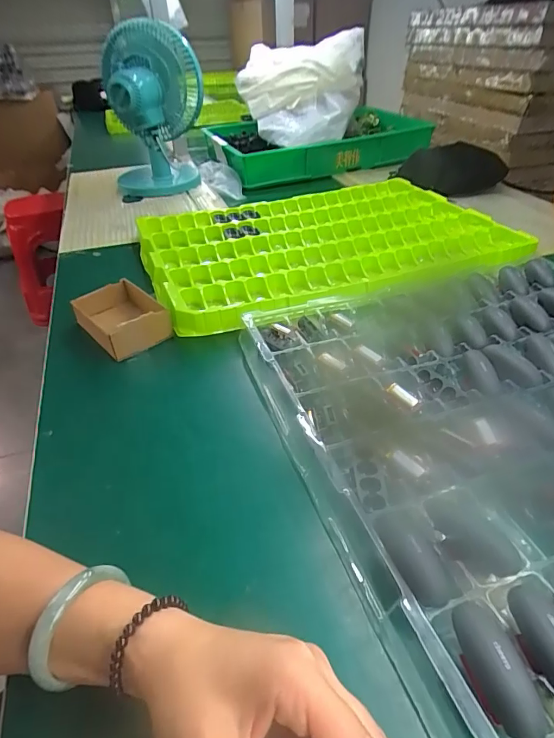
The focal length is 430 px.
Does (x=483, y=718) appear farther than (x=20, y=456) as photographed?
No

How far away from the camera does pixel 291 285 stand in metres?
0.632

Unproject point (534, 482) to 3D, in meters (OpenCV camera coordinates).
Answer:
(0.204, 0.090, 0.338)

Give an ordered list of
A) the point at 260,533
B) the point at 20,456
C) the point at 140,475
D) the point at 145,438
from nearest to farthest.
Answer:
the point at 260,533 → the point at 140,475 → the point at 145,438 → the point at 20,456

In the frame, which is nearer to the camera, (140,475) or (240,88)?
(140,475)

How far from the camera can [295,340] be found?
49.9cm

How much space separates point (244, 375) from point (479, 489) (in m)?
0.267

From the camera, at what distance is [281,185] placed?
3.370ft

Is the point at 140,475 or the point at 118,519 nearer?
the point at 118,519

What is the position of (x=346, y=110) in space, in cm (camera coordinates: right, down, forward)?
(16.4, -61.3, 100.9)

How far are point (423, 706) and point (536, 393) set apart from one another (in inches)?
11.66

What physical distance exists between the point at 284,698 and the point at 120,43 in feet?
4.764

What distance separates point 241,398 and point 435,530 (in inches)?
9.27

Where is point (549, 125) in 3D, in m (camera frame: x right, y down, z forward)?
(0.795, -0.711, 1.241)

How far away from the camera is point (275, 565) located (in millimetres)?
327

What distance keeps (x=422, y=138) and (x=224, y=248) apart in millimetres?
673

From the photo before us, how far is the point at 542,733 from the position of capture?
21.3cm

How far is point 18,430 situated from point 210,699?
1.595 meters

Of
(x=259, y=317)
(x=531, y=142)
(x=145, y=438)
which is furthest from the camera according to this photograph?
(x=531, y=142)

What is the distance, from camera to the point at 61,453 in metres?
0.411

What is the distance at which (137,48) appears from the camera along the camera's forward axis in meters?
0.985

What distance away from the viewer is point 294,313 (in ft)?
1.754

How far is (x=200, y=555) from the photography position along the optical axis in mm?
338
